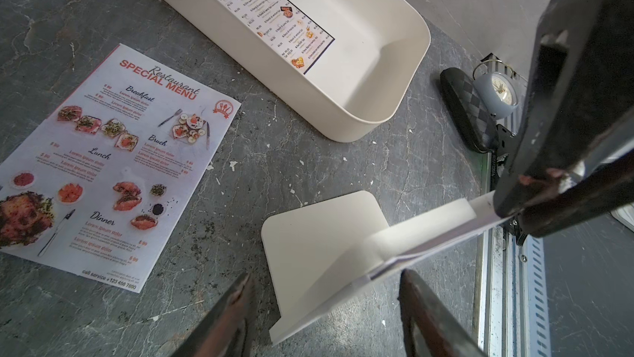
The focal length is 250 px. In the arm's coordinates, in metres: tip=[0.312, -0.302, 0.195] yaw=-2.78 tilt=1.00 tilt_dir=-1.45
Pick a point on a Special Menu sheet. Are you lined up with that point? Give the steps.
Special Menu sheet: at (81, 203)
Spot straight below the gripper: (261, 288)
Gap right in the picture: about -0.161 m
Gap up in the picture: about 0.061 m
Picture right, in the arm's axes = (cos(yaw), sin(yaw)) = (cos(-2.78), sin(-2.78)) = (-0.935, -0.354)
Picture up, in the arm's axes = (-sin(yaw), cos(yaw)) = (0.354, -0.935)
Move = gap right * picture right + gap up * picture up = -0.161 * (-0.935, -0.354) + 0.061 * (0.354, -0.935) = (0.172, 0.000) m
New position = tip + move = (0.312, -0.302) + (0.172, 0.000) = (0.484, -0.302) m
Length of the move = sqrt(0.172^2 + 0.000^2) = 0.172 m
Lined up (within 0.02 m)? 0.172 >= 0.02, so no
